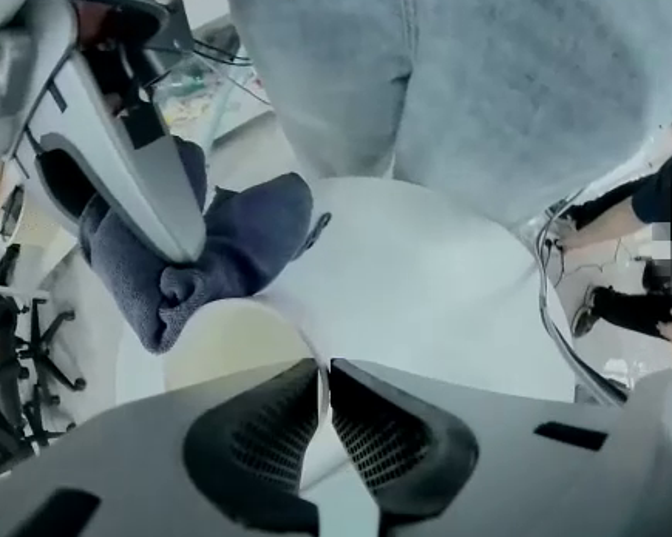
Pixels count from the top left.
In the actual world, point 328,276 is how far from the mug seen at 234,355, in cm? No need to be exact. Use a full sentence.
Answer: The distance of point 328,276 from the mug seen at 234,355 is about 9 cm.
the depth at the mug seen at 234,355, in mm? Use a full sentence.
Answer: The mug seen at 234,355 has a depth from the camera of 124 mm.
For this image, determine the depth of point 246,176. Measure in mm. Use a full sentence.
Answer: Measured from the camera, point 246,176 is 865 mm away.
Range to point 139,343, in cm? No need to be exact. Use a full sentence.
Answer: Seen from the camera, point 139,343 lies at a depth of 18 cm.
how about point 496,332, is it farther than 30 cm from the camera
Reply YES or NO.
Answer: NO
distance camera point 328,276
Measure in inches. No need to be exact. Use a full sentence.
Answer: The distance from the camera to point 328,276 is 7 in.
